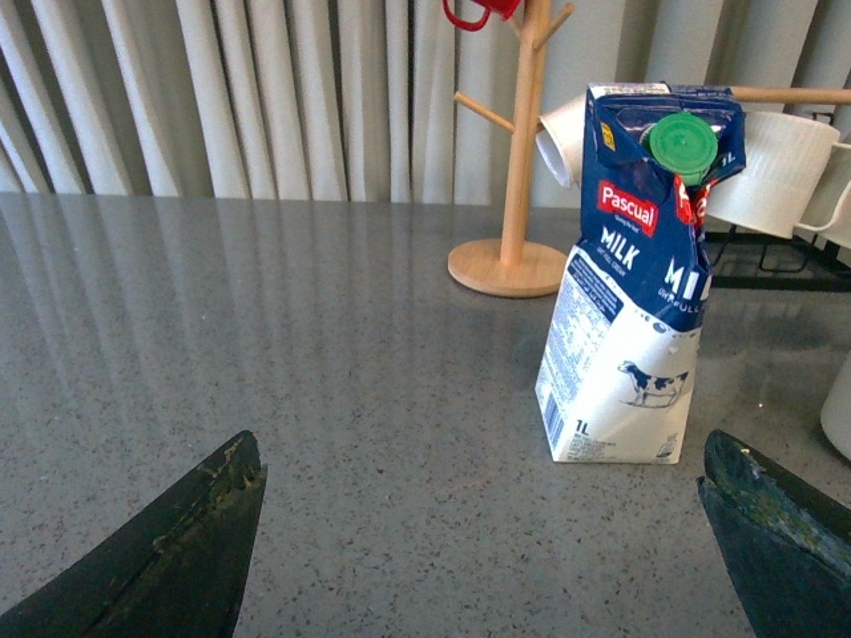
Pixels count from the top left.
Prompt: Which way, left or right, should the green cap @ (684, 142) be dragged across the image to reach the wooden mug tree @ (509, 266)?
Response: left

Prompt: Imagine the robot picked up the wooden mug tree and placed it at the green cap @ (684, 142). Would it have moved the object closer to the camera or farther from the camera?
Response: closer

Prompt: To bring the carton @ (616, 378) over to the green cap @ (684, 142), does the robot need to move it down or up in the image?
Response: up

